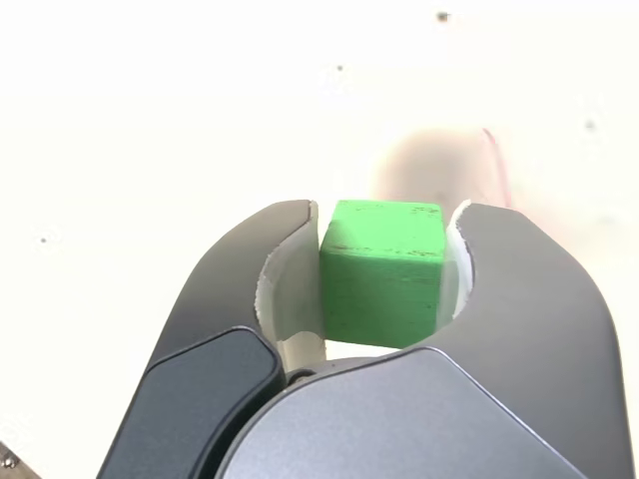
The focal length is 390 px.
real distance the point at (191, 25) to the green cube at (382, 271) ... 7.2 inches
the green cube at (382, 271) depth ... 4.3 inches
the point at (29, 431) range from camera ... 16.8 inches
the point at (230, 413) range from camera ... 2.4 inches
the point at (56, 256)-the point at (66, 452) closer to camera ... The point at (56, 256)
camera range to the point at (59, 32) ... 8.8 inches
